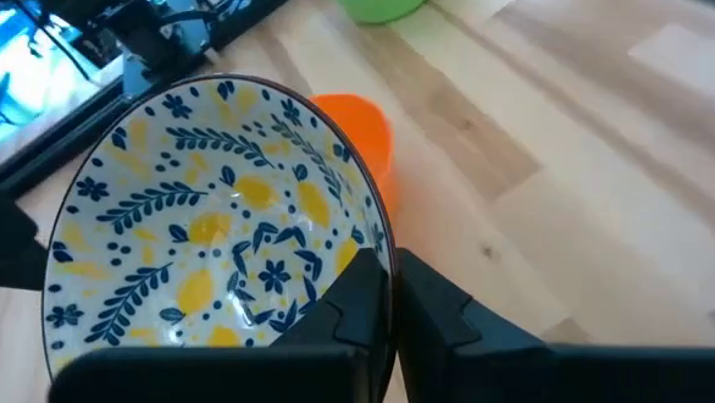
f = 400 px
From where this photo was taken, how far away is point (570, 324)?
18.9 cm

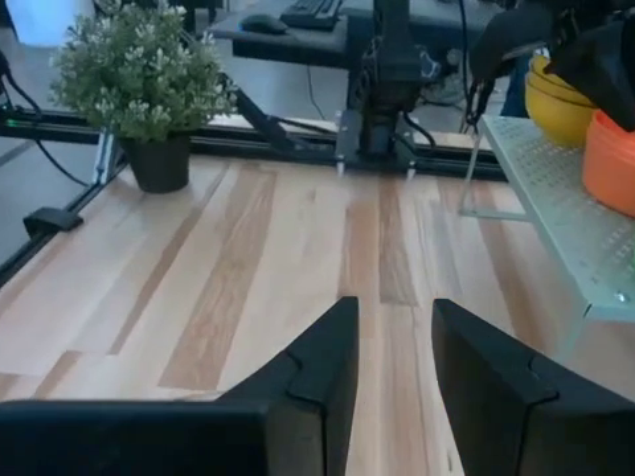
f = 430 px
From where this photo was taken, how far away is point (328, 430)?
6.2 cm

